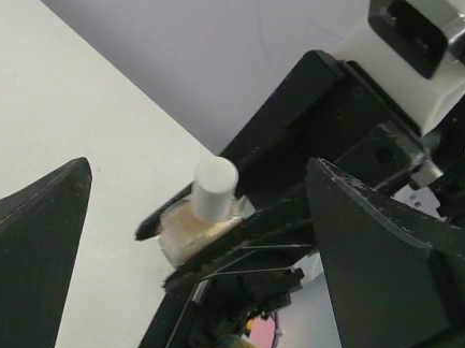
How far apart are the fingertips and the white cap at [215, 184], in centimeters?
roughly 1.2 cm
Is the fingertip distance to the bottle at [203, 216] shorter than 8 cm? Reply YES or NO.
YES.
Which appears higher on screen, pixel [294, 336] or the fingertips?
The fingertips.
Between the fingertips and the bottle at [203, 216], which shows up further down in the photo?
The bottle at [203, 216].
